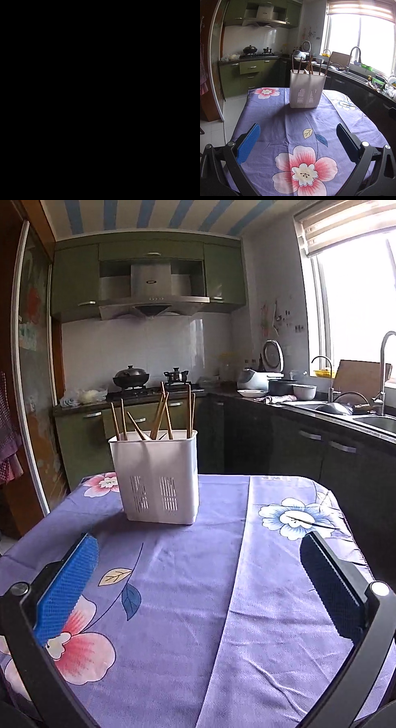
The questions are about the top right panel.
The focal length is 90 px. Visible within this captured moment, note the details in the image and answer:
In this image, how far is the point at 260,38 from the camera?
5.875 feet

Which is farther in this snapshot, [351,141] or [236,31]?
[236,31]

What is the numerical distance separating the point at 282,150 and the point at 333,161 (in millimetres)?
149

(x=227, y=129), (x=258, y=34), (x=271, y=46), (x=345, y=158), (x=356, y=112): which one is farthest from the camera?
(x=271, y=46)

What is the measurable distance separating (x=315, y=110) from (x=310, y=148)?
0.653ft

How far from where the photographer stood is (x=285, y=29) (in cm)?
203.5

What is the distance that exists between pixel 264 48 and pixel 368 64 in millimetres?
2280

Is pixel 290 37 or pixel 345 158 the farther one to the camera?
pixel 290 37

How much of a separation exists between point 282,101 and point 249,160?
31.4 centimetres

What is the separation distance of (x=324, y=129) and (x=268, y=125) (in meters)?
0.202

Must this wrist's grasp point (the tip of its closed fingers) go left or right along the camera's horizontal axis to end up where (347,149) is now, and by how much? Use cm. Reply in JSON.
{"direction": "right", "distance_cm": 5.1}

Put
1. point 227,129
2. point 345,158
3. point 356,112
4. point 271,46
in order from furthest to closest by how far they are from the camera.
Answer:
point 271,46 → point 227,129 → point 356,112 → point 345,158

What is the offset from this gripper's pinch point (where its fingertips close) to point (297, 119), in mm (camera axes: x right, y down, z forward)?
(0, 47, 218)

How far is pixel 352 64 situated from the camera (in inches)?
48.64

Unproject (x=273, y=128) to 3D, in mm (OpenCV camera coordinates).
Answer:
(-81, 102, 291)

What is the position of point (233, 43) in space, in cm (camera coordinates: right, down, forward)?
(-146.3, -124.2, 142.5)

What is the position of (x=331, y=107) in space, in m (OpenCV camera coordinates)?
(0.168, 0.050, 0.450)

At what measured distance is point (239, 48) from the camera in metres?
1.590

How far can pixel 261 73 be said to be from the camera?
1.730 m

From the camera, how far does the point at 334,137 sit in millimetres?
283

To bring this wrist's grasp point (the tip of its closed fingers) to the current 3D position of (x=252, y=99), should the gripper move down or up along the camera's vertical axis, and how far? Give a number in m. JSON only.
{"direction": "up", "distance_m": 0.031}

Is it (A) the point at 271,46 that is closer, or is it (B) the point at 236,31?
(B) the point at 236,31

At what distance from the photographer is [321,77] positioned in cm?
35.5

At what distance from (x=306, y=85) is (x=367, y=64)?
1431 millimetres

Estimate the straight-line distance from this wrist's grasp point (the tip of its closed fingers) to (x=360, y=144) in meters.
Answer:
0.089

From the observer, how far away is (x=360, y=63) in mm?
1135

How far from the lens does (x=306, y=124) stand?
12.99 inches
